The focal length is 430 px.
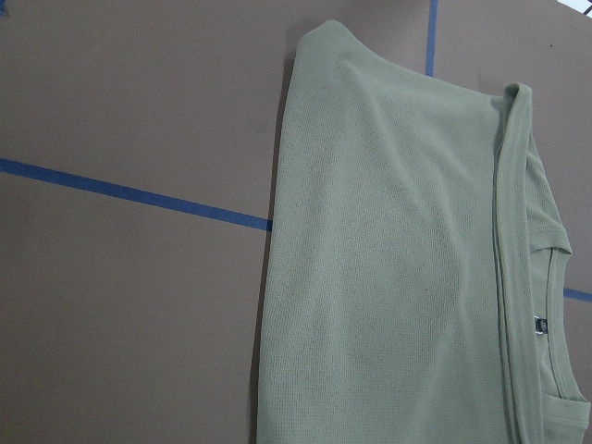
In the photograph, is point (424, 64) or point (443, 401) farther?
point (424, 64)

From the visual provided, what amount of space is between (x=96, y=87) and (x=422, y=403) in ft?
1.254

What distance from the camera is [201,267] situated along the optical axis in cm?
34.1

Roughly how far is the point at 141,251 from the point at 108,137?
0.306 ft

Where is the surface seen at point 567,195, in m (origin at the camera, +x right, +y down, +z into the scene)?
(0.322, -0.034, 0.510)

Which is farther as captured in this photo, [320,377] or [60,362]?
[320,377]

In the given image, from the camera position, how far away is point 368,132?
16.71 inches

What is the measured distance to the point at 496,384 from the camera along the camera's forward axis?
41.2 centimetres

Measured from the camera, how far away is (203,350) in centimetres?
33.0

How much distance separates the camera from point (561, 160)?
1.701ft

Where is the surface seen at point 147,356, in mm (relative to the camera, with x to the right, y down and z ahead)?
(-109, 97, 315)

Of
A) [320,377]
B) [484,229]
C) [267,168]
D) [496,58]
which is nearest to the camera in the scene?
[320,377]

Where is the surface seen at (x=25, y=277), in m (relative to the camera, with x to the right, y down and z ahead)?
(-0.188, 0.037, 0.298)

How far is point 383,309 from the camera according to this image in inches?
15.28

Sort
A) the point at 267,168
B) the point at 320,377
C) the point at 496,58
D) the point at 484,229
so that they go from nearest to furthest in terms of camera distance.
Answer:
the point at 320,377, the point at 267,168, the point at 484,229, the point at 496,58

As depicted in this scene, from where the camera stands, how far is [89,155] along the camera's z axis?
0.328 m

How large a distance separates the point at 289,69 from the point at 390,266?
0.686ft

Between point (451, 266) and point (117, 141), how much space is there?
0.324 m

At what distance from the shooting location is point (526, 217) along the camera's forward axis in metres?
0.478

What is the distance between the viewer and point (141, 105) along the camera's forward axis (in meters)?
0.350

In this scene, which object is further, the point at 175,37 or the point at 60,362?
the point at 175,37

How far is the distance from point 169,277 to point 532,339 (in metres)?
0.364

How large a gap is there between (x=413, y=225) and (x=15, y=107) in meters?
0.350
